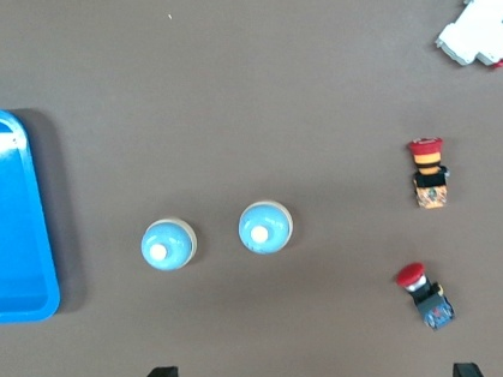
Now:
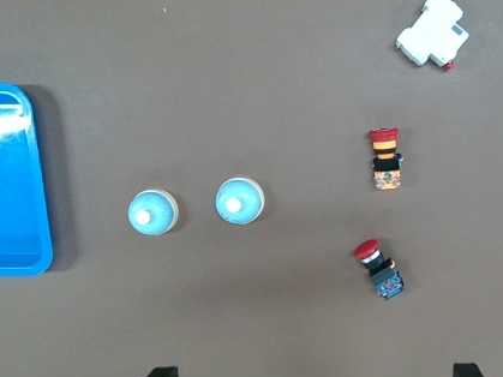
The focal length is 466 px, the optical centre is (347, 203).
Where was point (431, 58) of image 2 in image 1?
[478, 56]
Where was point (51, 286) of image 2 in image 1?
[60, 329]
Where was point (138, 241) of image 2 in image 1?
[154, 278]
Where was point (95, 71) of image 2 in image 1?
[95, 90]
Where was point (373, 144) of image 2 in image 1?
[415, 157]
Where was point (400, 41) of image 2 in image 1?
[442, 39]
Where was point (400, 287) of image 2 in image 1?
[450, 315]
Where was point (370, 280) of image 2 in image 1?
[415, 308]
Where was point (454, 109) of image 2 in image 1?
out of view
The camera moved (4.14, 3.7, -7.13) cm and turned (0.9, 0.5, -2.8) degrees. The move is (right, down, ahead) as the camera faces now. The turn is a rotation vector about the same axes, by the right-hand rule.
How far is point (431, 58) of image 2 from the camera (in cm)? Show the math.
Match in image 1: (478, 56)
Lens distortion: small
Corrected for the turn = (478, 56) rotated by (-0.9, -0.5, 2.8) degrees = (480, 71)
Parallax in x = 480 - 431 = 49 px
Pixels from centre = 480 - 347 = 133 px
Depth = (focal length * move right - pixels from centre * move ahead) / parallax = (466 * 4.14 - 133 * (-7.13)) / 49 = (1929.24 - (-948.29)) / 49 = 2877.53 / 49 = 58.7 cm
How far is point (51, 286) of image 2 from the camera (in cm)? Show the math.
Match in image 1: (60, 329)
Lens distortion: small
Corrected for the turn = (60, 329) rotated by (-0.9, -0.5, 2.8) degrees = (47, 323)
Parallax in y = 323 - 286 = 37 px
Pixels from centre = 323 - 203 = 120 px
Depth = (focal length * move down - pixels from centre * move ahead) / parallax = (466 * 3.7 - 120 * (-7.13)) / 37 = (1724.2 - (-855.6)) / 37 = 2579.8 / 37 = 69.7 cm
